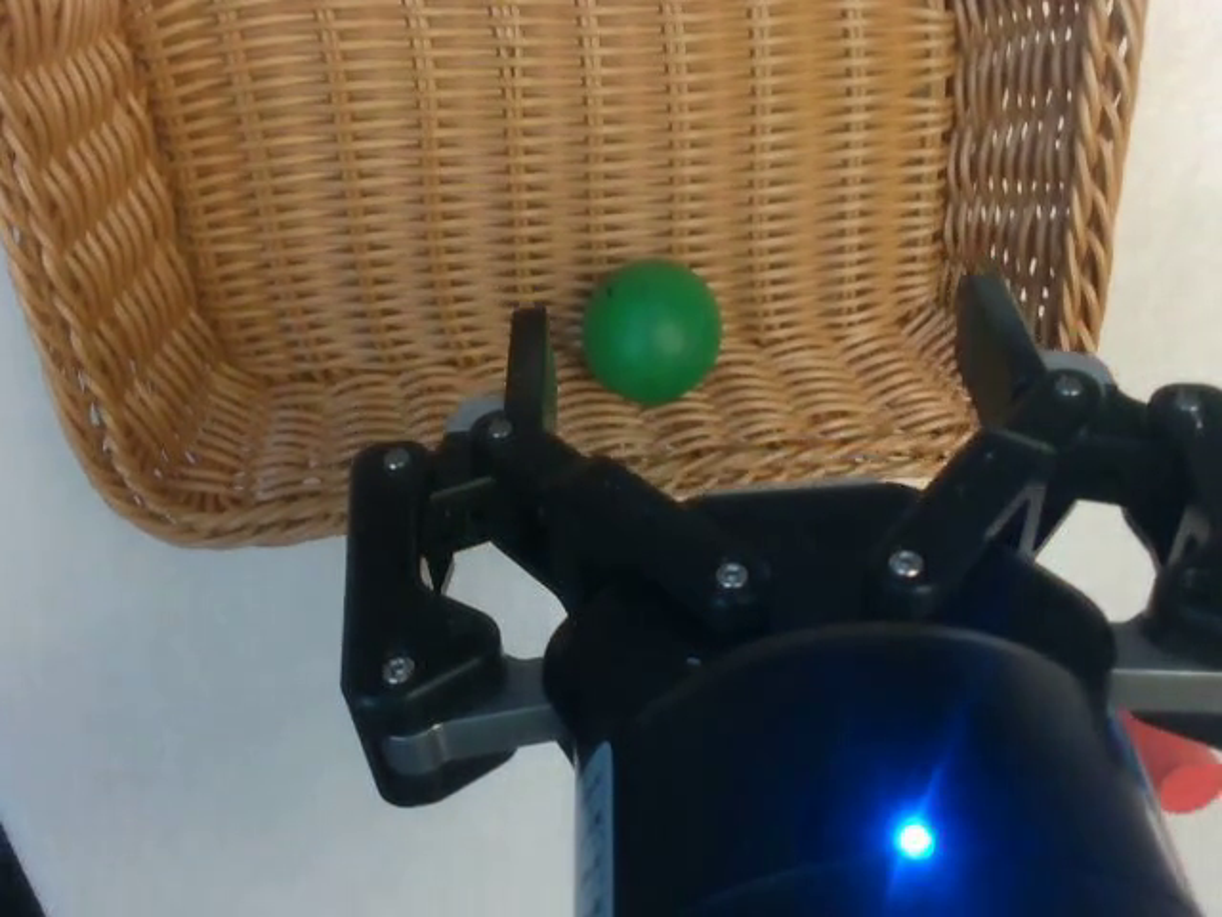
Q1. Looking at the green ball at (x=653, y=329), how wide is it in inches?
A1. 1.7 in.

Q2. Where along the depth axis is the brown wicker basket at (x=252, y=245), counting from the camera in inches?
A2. 14.2 in.

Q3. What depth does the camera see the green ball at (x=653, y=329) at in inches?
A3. 14.0 in.

